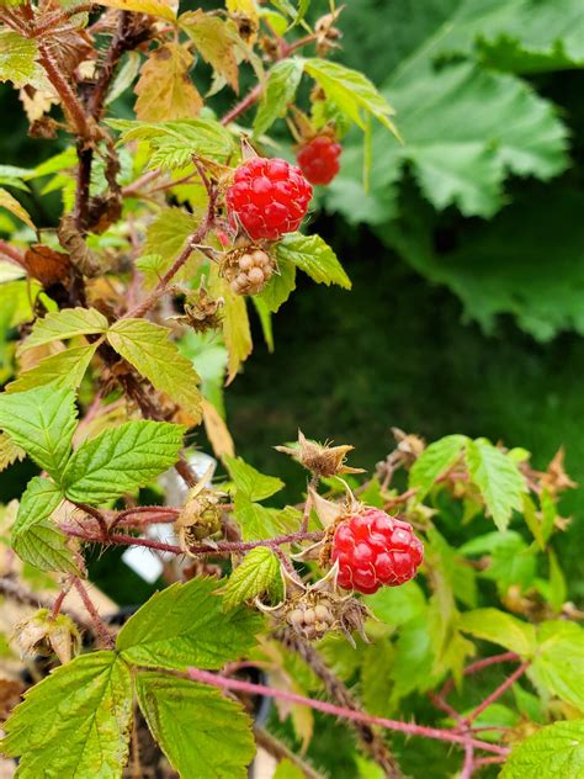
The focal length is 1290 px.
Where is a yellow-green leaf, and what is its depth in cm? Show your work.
Position in the image: (158, 361)
Opposite edges: (118, 321), (201, 416)
Span in the image = √((201 − 118)² + (416 − 321)²) = 126 px
Physical span ≈ 3.0 cm
Depth = focal length × physical span ÷ span in the image = 1290 × 3.0 ÷ 126 = 30.7 cm
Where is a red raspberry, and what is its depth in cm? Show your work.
Position in the image: (375, 551)
Opposite edges: (332, 554), (423, 549)
Span in the image = √((423 − 332)² + (554 − 549)²) = 91 px
Physical span ≈ 1.9 cm
Depth = focal length × physical span ÷ span in the image = 1290 × 1.9 ÷ 91 = 26.9 cm
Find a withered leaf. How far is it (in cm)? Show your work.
Position in the image: (166, 86)
Opposite edges: (163, 120), (173, 43)
Span in the image = √((173 − 163)² + (120 − 43)²) = 78 px
Physical span ≈ 2.1 cm
Depth = focal length × physical span ÷ span in the image = 1290 × 2.1 ÷ 78 = 34.7 cm
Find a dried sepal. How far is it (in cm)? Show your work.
Position in the image: (317, 608)
Opposite edges: (256, 599), (365, 618)
Span in the image = √((365 − 256)² + (618 − 599)²) = 111 px
Physical span ≈ 2.3 cm
Depth = focal length × physical span ÷ span in the image = 1290 × 2.3 ÷ 111 = 26.7 cm
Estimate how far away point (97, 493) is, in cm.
28.5
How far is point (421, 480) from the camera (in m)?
0.387
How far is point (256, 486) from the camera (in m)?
0.317
